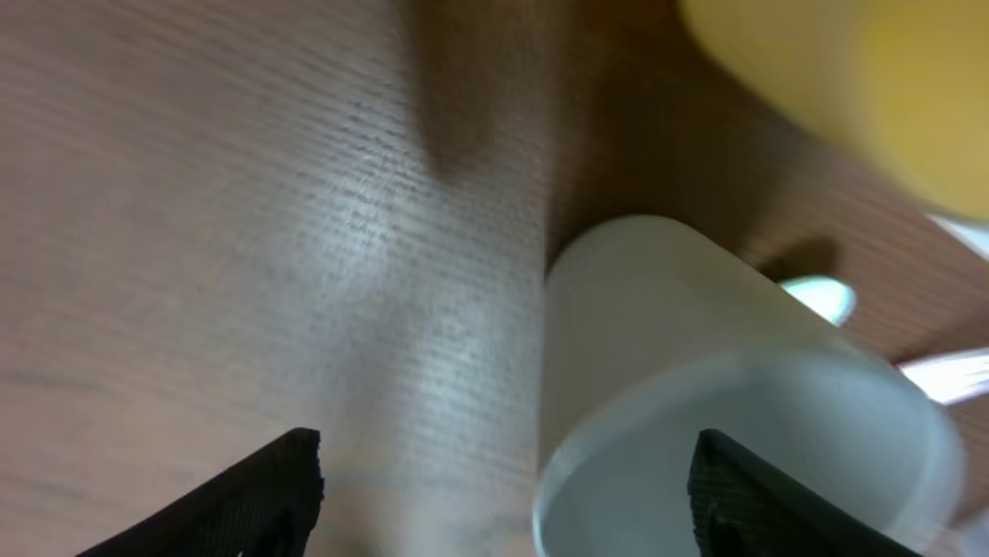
In the wrist cam, what up/down offset separates the end effector's pointing axis from the white cup near (685, 350)?
0.025 metres up.

Is the white cup near (685, 350) left or right of the gripper, and by how much?
0.032 metres right.

